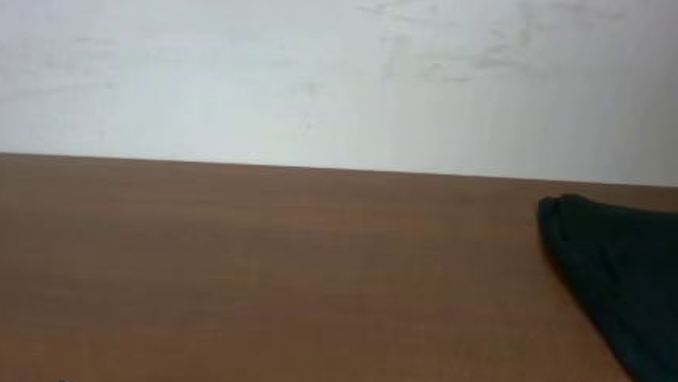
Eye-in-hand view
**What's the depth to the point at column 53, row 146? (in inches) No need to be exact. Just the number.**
26

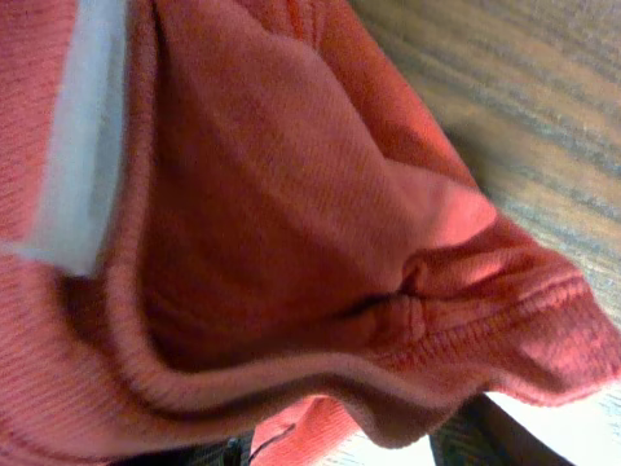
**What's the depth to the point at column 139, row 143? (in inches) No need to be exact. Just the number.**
4

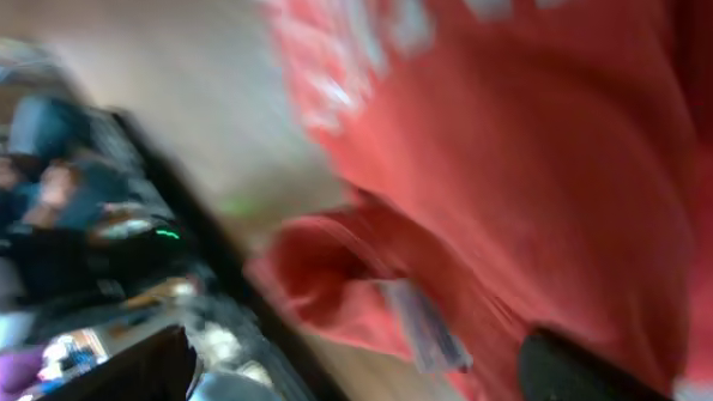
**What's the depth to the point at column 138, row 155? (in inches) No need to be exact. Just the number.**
17

